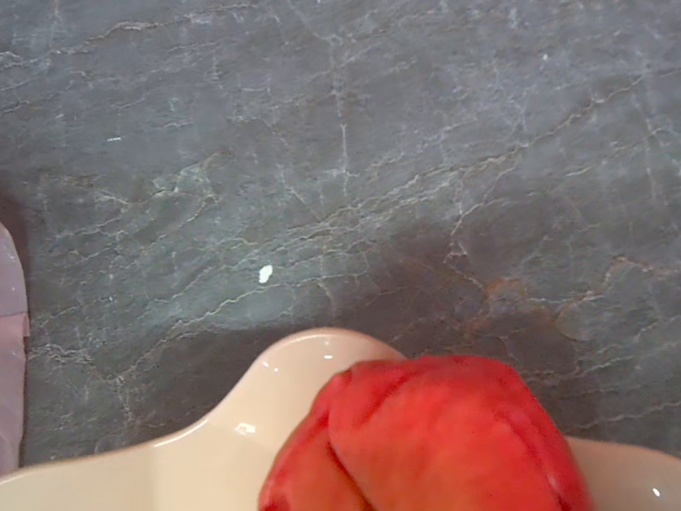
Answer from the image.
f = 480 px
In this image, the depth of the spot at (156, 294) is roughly 21.6 centimetres.
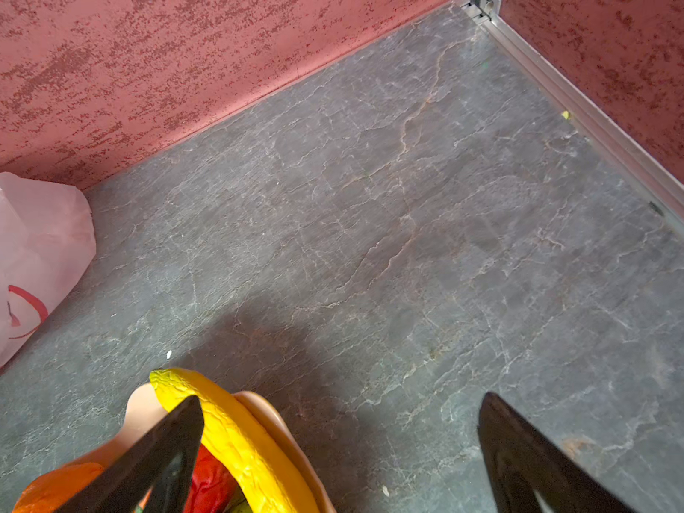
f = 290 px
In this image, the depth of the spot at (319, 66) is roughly 39.5 centimetres.
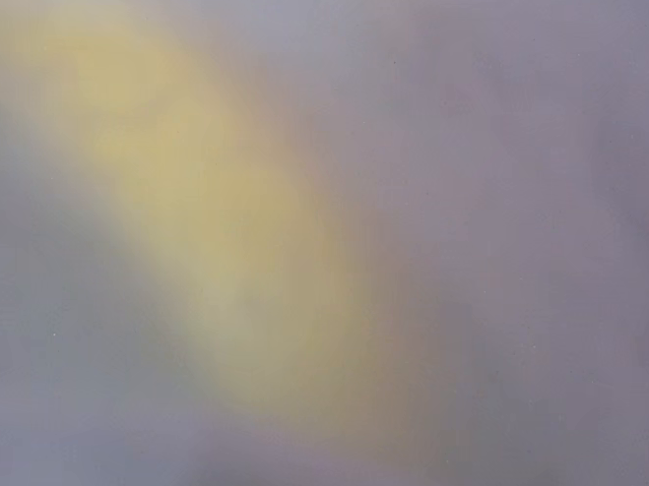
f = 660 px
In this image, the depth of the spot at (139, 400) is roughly 17.1 centimetres.
